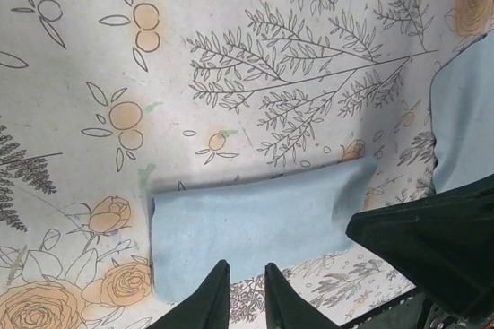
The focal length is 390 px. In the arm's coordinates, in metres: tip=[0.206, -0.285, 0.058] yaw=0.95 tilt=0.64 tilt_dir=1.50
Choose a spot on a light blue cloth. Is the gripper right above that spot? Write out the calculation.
Light blue cloth: pixel (274, 220)
Spot straight below the gripper: (192, 210)
Error right in the image ≈ 0.048 m
Error up in the image ≈ -0.021 m
Image right, in the arm's axes = (cos(yaw), sin(yaw)) = (cos(0.95), sin(0.95)) = (0.582, 0.813)
Image up, in the arm's axes = (-sin(yaw), cos(yaw)) = (-0.813, 0.582)
Move = error right × image right + error up × image up = 0.048 × (0.582, 0.813) + (-0.021) × (-0.813, 0.582) = (0.045, 0.027) m
Goal = tip + move = (0.206, -0.285) + (0.045, 0.027) = (0.251, -0.258) m
Distance to move = √(0.045² + 0.027²) = 0.052 m
Lined up (within 0.02 m)? 0.052 ≥ 0.02, so no
